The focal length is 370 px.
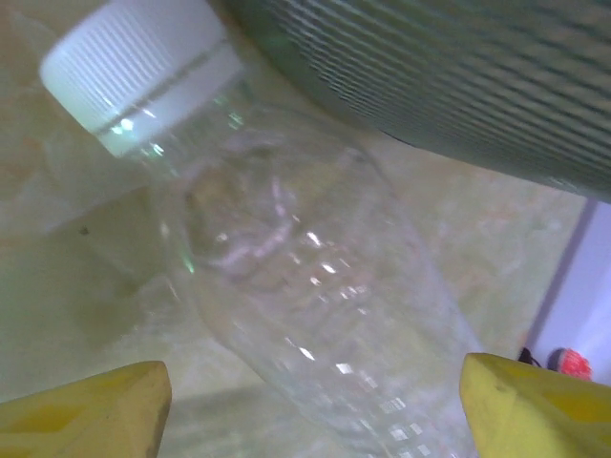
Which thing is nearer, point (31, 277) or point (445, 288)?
point (31, 277)

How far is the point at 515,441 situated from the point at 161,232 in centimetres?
9.2

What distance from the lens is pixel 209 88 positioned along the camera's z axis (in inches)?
2.49

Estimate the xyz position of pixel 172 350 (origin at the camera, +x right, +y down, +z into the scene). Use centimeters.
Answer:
(-4.1, 3.7, 11.2)

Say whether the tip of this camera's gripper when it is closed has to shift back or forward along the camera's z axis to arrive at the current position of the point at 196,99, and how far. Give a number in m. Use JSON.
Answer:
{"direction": "back", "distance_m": 0.030}

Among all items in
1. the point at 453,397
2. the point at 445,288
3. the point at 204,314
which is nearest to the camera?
the point at 204,314

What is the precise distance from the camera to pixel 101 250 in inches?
3.59

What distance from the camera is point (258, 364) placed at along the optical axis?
134 millimetres

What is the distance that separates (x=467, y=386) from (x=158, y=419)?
75 millimetres

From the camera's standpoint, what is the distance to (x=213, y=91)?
0.210 ft

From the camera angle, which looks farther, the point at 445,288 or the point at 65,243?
the point at 445,288

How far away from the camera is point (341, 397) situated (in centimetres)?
16.9

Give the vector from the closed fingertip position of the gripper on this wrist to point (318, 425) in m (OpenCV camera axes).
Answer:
(0.003, 0.052, 0.074)

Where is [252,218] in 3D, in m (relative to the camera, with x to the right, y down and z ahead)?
(-0.017, -0.003, 0.112)

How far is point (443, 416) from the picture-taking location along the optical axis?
8.90 inches

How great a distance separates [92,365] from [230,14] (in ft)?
0.321

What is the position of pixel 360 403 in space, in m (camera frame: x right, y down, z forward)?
(0.025, 0.084, 0.179)

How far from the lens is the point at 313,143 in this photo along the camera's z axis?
11.5 centimetres

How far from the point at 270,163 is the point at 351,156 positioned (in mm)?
31

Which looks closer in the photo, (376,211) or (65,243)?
(65,243)

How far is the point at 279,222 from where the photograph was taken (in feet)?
0.388

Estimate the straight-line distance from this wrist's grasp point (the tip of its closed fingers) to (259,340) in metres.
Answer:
0.042

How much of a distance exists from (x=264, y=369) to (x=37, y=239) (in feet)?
0.282

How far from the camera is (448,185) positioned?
0.162 m

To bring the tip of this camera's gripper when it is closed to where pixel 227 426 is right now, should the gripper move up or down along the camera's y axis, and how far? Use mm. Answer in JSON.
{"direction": "down", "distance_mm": 36}

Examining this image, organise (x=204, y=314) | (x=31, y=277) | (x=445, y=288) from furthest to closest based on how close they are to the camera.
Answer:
(x=445, y=288), (x=204, y=314), (x=31, y=277)

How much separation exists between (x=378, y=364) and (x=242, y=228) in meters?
0.107
